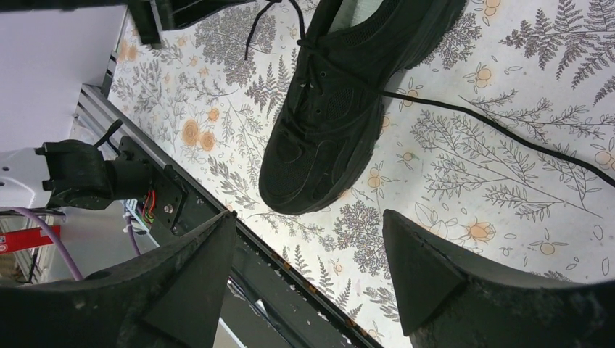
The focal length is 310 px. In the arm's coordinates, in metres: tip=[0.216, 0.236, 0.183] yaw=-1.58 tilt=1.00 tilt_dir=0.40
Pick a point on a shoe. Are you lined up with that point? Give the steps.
Shoe: pixel (325, 133)
Spot straight below the gripper: (410, 197)
Gap right in the image ~ -0.051 m
Gap up in the image ~ 0.056 m
Image right, in the arm's axes = (cos(yaw), sin(yaw)) = (cos(-1.58), sin(-1.58)) = (-0.009, -1.000)
Image up, in the arm's axes = (-sin(yaw), cos(yaw)) = (1.000, -0.009)
Move = gap right * image right + gap up * image up = -0.051 * (-0.009, -1.000) + 0.056 * (1.000, -0.009) = (0.056, 0.050) m
New position = tip + move = (0.216, 0.236) + (0.056, 0.050) = (0.272, 0.286) m
Length of the move = sqrt(0.056**2 + 0.050**2) = 0.075 m
Lined up (within 0.02 m)? 0.075 >= 0.02, so no
